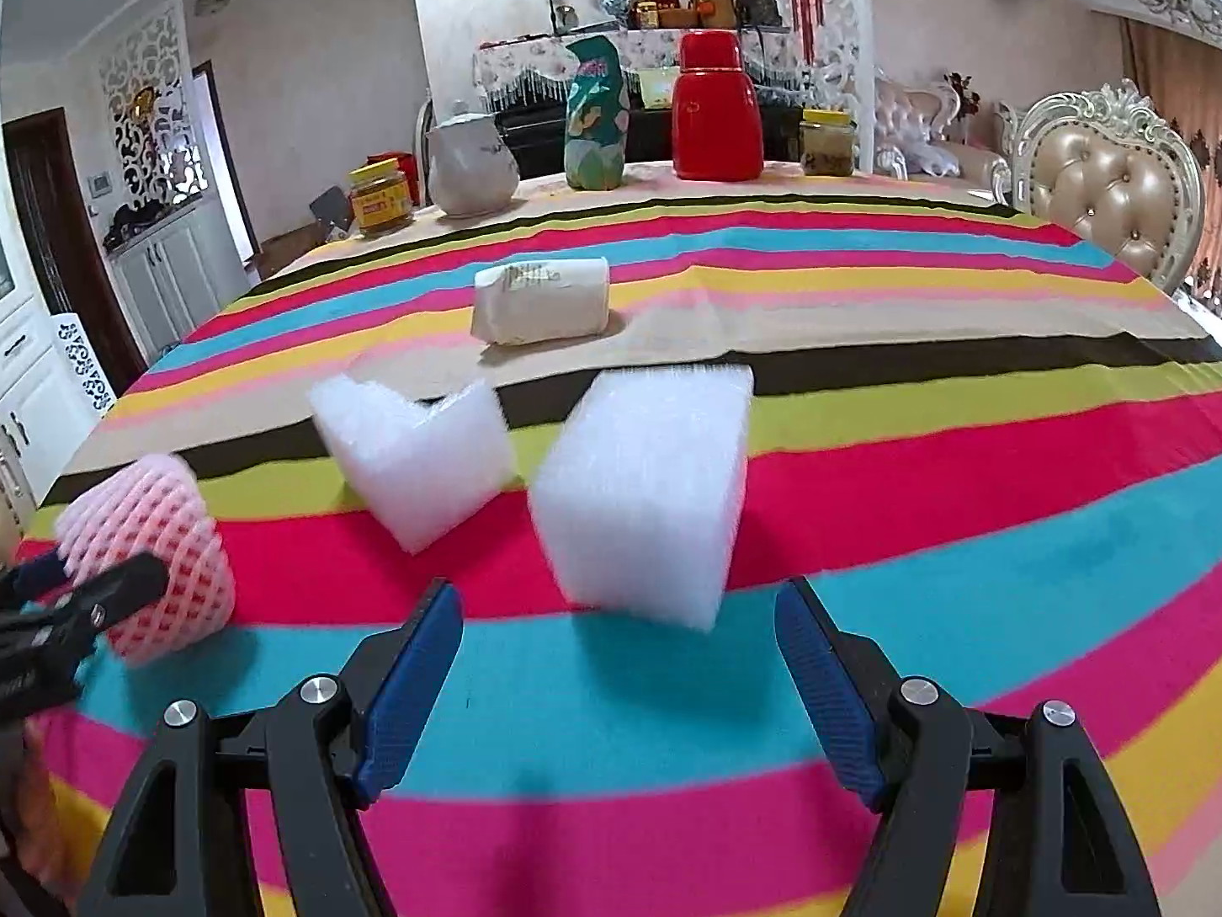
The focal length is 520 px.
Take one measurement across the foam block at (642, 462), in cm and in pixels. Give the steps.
Actual size ≈ 7.9 cm
Edge pixels: (613, 608), (661, 369)
Size in the image = √((661 − 613)² + (608 − 369)²) = 244 px
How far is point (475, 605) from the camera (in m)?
0.180
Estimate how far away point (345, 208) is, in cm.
312.3
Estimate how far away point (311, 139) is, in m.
2.722
